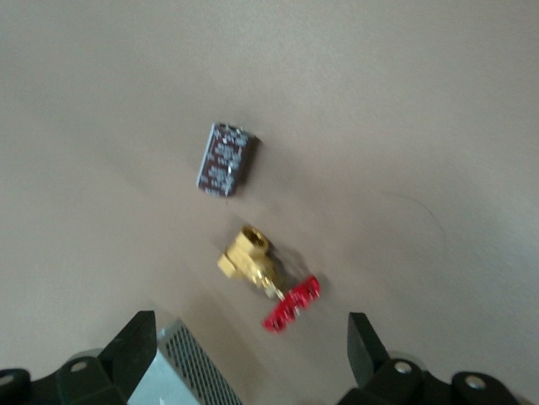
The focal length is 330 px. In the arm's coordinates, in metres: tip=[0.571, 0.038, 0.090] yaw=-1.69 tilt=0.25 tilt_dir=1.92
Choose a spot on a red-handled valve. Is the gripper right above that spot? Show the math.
Red-handled valve: at (298, 299)
Going straight down, the gripper lands at: (286, 261)
Error right in the image ≈ 0.016 m
Error up in the image ≈ -0.010 m
Image right, in the arm's axes = (cos(yaw), sin(yaw)) = (cos(-1.69), sin(-1.69)) = (-0.119, -0.993)
Image up, in the arm's axes = (-sin(yaw), cos(yaw)) = (0.993, -0.119)
Move = error right × image right + error up × image up = 0.016 × (-0.119, -0.993) + (-0.010) × (0.993, -0.119) = (-0.012, -0.015) m
Goal = tip + move = (0.571, 0.038) + (-0.012, -0.015) = (0.559, 0.023) m
Distance to move = √((-0.012)² + (-0.015)²) = 0.019 m
Lined up (within 0.02 m)? 0.019 < 0.02, so yes
